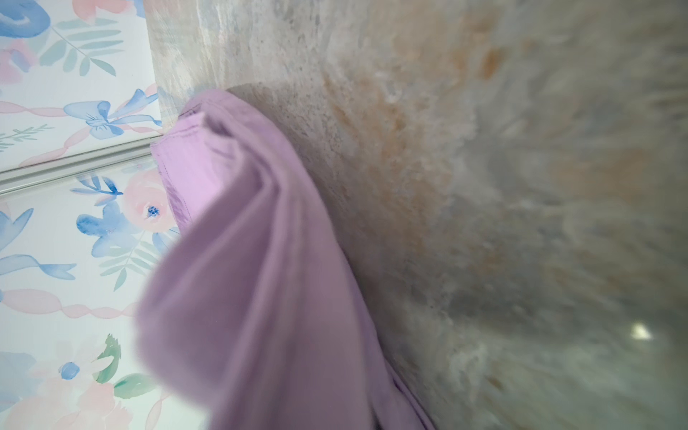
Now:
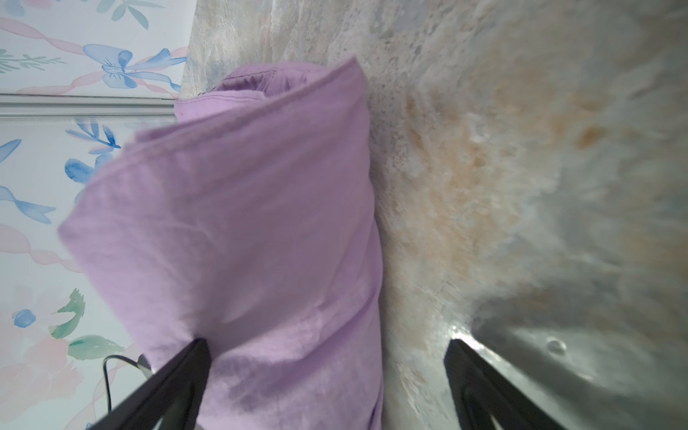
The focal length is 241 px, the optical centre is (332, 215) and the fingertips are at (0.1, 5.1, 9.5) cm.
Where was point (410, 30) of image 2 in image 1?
[305, 2]
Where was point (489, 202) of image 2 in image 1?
[420, 165]
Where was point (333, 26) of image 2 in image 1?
[246, 20]
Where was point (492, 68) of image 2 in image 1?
[383, 16]
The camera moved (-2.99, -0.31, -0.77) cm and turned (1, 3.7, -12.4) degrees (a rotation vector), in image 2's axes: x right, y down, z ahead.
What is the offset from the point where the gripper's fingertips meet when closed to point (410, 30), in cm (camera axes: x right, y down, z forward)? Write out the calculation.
Same point in image 1: (305, 2)
Lens distortion: small
Corrected for the turn = (305, 2) rotated by (-1, -3.7, 12.4) degrees = (335, 6)
Shift in x = 335 − 410 = -75 px
Pixels from centre = 335 − 332 = 3 px
Depth = (focal length × move right − pixels from centre × move ahead) / shift = (241 × (-2.99) − 3 × (-0.77)) / (-75) = (-720.59 − (-2.31)) / (-75) = -718.28 / (-75) = 9.6 cm
Right of the camera ≈ 3.1 cm
Down from the camera ≈ -6.8 cm
Offset = (right, down, depth) − fingertips = (3.1, -6.8, 9.6) − (0.1, 5.1, 9.5) = (3.0, -11.9, 0.1) cm
Between the fingers? no
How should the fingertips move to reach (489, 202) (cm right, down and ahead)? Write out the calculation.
Same point in image 1: (420, 165)
Lens distortion: small
Corrected for the turn = (420, 165) rotated by (-1, -3.7, 12.4) degrees = (411, 188)
Shift in x = 411 − 489 = -78 px
Pixels from centre = 411 − 332 = 79 px
Depth = (focal length × move right − pixels from centre × move ahead) / shift = (241 × (-2.99) − 79 × (-0.77)) / (-78) = (-720.59 − (-60.83)) / (-78) = -659.76 / (-78) = 8.5 cm
Right of the camera = (x − centre x) × depth / focal length = (489 − 332) × 8.5 / 241 = 5.5 cm
Down from the camera = (y − centre y) × depth / focal length = (202 − 215) × 8.5 / 241 = -0.5 cm
Offset = (right, down, depth) − fingertips = (5.5, -0.5, 8.5) − (0.1, 5.1, 9.5) = (5.4, -5.6, -1.0) cm
Between the fingers? no
